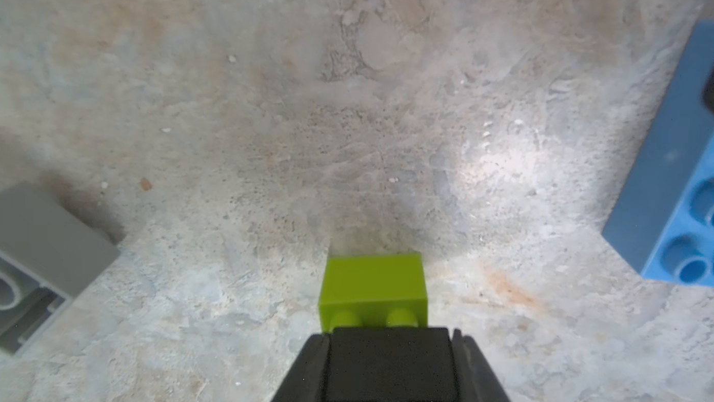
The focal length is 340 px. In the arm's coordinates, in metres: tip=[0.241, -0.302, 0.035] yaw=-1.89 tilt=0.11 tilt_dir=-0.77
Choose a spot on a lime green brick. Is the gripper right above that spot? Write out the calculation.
Lime green brick: at (372, 292)
Spot straight below the gripper: (392, 291)
Offset right in the picture: about -0.005 m
Offset up in the picture: about 0.013 m
Picture right, in the arm's axes = (cos(yaw), sin(yaw)) = (cos(-1.89), sin(-1.89)) = (-0.314, -0.949)
Picture up, in the arm's axes = (-sin(yaw), cos(yaw)) = (0.949, -0.314)
Move = offset right * picture right + offset up * picture up = -0.005 * (-0.314, -0.949) + 0.013 * (0.949, -0.314) = (0.014, 0.001) m
New position = tip + move = (0.241, -0.302) + (0.014, 0.001) = (0.255, -0.301) m
Length of the move = sqrt(0.014^2 + 0.001^2) = 0.014 m
Lined up (within 0.02 m)? 0.014 < 0.02, so yes
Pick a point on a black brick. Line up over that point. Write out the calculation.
Black brick: at (388, 364)
Spot straight below the gripper: (392, 291)
Offset right in the picture: about -0.002 m
Offset up in the picture: about 0.012 m (measured in the arm's xy plane; from this camera angle, the point appears below the landing spot)
Picture right, in the arm's axes = (cos(yaw), sin(yaw)) = (cos(-1.89), sin(-1.89)) = (-0.314, -0.949)
Picture up, in the arm's axes = (-sin(yaw), cos(yaw)) = (0.949, -0.314)
Move = offset right * picture right + offset up * picture up = -0.002 * (-0.314, -0.949) + 0.012 * (0.949, -0.314) = (0.012, -0.002) m
New position = tip + move = (0.241, -0.302) + (0.012, -0.002) = (0.253, -0.304) m
Length of the move = sqrt(0.012^2 + (-0.002)^2) = 0.012 m
Lined up before the move (within 0.02 m)? 0.012 < 0.02, so yes
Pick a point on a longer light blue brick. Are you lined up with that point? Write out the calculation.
Longer light blue brick: at (688, 193)
Spot straight below the gripper: (392, 291)
Offset right in the picture: about 0.071 m
Offset up in the picture: about 0.043 m
Picture right, in the arm's axes = (cos(yaw), sin(yaw)) = (cos(-1.89), sin(-1.89)) = (-0.314, -0.949)
Picture up, in the arm's axes = (-sin(yaw), cos(yaw)) = (0.949, -0.314)
Move = offset right * picture right + offset up * picture up = 0.071 * (-0.314, -0.949) + 0.043 * (0.949, -0.314) = (0.019, -0.081) m
New position = tip + move = (0.241, -0.302) + (0.019, -0.081) = (0.260, -0.383) m
Length of the move = sqrt(0.019^2 + (-0.081)^2) = 0.083 m
Lined up (within 0.02 m)? 0.083 >= 0.02, so no
